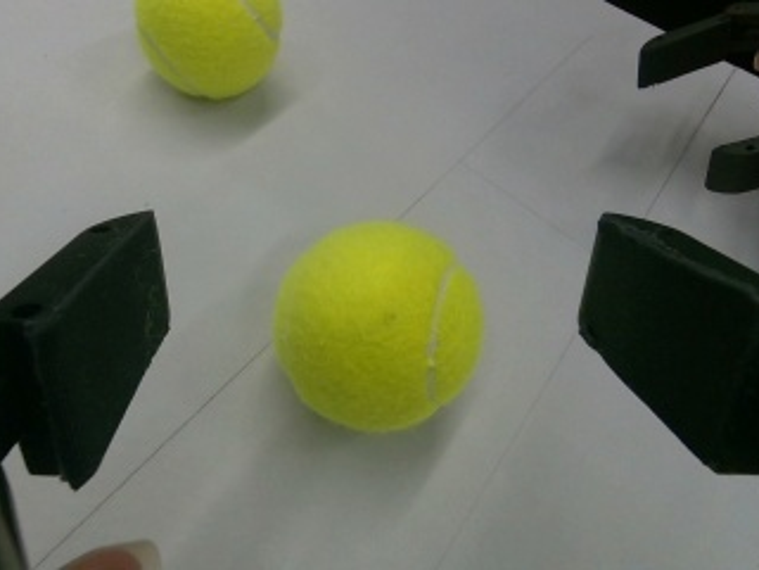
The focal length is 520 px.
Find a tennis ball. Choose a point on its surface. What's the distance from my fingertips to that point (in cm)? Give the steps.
Where the fingertips would meet: at (363, 262), depth ≈ 10.8 cm
Tennis ball: at (378, 305), depth ≈ 13.9 cm
Ahead = object depth - fingertip depth = 13.9 - 10.8 = 3.1 cm
Right of the fingertips ≈ 0.5 cm
Down from the fingertips ≈ 1.0 cm
Total distance = sqrt(ahead^2 + right^2 + down^2) = sqrt(3.1^2 + 0.5^2 + 1.0^2) = 3.3 cm
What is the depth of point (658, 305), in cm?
8.1
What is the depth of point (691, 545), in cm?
18.2
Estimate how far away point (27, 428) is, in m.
0.07
